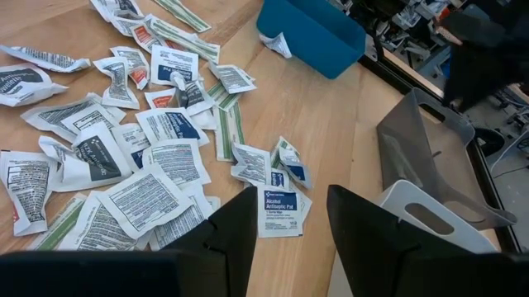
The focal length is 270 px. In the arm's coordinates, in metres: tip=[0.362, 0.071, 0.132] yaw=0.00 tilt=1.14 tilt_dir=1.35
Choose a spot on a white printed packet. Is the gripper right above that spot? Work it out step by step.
White printed packet: pixel (28, 87)
Going straight down, the gripper lands at: (202, 281)
Gap right in the image ≈ -0.168 m
Gap up in the image ≈ 0.118 m
Image right, in the arm's axes = (cos(yaw), sin(yaw)) = (cos(0.00), sin(0.00)) = (1.000, 0.000)
Image up, in the arm's axes = (-sin(yaw), cos(yaw)) = (0.000, 1.000)
Move = gap right × image right + gap up × image up = -0.168 × (1.000, 0.000) + 0.118 × (0.000, 1.000) = (-0.168, 0.118) m
New position = tip + move = (0.362, 0.071) + (-0.168, 0.118) = (0.194, 0.189) m
Length of the move = √((-0.168)² + 0.118²) = 0.205 m
Lined up (within 0.02 m)? 0.205 ≥ 0.02, so no
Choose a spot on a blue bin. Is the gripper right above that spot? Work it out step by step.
Blue bin: pixel (324, 35)
Going straight down, the gripper lands at: (202, 281)
Gap right in the image ≈ 0.114 m
Gap up in the image ≈ 0.357 m
Image right, in the arm's axes = (cos(yaw), sin(yaw)) = (cos(0.00), sin(0.00)) = (1.000, 0.000)
Image up, in the arm's axes = (-sin(yaw), cos(yaw)) = (0.000, 1.000)
Move = gap right × image right + gap up × image up = 0.114 × (1.000, 0.000) + 0.357 × (0.000, 1.000) = (0.114, 0.357) m
New position = tip + move = (0.362, 0.071) + (0.114, 0.357) = (0.476, 0.428) m
Length of the move = √(0.114² + 0.357²) = 0.375 m
Lined up (within 0.02 m)? 0.375 ≥ 0.02, so no
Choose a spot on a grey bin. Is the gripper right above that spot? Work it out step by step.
Grey bin: pixel (423, 141)
Going straight down, the gripper lands at: (202, 281)
Gap right in the image ≈ 0.229 m
Gap up in the image ≈ 0.171 m
Image right, in the arm's axes = (cos(yaw), sin(yaw)) = (cos(0.00), sin(0.00)) = (1.000, 0.000)
Image up, in the arm's axes = (-sin(yaw), cos(yaw)) = (0.000, 1.000)
Move = gap right × image right + gap up × image up = 0.229 × (1.000, 0.000) + 0.171 × (0.000, 1.000) = (0.229, 0.171) m
New position = tip + move = (0.362, 0.071) + (0.229, 0.171) = (0.591, 0.242) m
Length of the move = √(0.229² + 0.171²) = 0.286 m
Lined up (within 0.02 m)? 0.286 ≥ 0.02, so no
